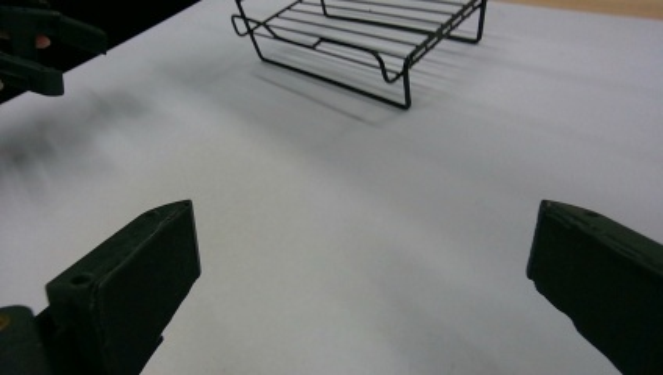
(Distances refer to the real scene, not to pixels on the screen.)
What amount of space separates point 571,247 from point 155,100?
40.1 cm

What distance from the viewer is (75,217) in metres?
0.268

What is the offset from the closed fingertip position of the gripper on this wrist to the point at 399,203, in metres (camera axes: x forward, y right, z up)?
(0.094, 0.033, -0.004)

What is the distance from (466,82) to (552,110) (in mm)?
67

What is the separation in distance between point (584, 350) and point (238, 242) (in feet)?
0.597

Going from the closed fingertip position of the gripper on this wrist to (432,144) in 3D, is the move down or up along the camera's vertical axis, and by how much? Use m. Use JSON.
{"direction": "up", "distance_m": 0.036}

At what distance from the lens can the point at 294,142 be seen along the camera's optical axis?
10.58 inches

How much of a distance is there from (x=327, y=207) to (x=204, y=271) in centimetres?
8.5

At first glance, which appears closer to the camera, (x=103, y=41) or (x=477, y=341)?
(x=477, y=341)

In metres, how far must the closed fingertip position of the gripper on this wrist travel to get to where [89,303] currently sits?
0.076

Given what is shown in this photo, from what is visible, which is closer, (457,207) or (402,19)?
(457,207)

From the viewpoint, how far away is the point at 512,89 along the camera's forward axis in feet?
0.827

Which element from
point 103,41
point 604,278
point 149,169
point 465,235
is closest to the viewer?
point 604,278

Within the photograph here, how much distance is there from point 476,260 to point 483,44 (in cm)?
21.6

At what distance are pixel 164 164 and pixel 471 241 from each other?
246 mm

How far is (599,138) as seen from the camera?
8.09 inches

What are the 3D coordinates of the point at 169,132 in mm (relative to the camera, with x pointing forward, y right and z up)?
(322, -153, 52)

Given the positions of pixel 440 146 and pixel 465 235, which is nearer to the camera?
pixel 465 235

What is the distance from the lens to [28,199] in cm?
30.0

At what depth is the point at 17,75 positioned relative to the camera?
276 millimetres

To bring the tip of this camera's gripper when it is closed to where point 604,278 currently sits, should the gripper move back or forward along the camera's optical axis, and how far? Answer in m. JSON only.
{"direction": "back", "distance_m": 0.042}

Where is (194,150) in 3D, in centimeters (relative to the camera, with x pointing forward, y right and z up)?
(29.2, -11.7, 3.1)

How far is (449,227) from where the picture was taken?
7.43 inches

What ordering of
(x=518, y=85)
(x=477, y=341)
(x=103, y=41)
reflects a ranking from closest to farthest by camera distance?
(x=477, y=341), (x=518, y=85), (x=103, y=41)

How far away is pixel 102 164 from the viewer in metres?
0.311

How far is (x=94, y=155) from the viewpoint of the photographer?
0.325 metres

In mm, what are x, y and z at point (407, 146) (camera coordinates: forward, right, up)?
(238, 53, 29)
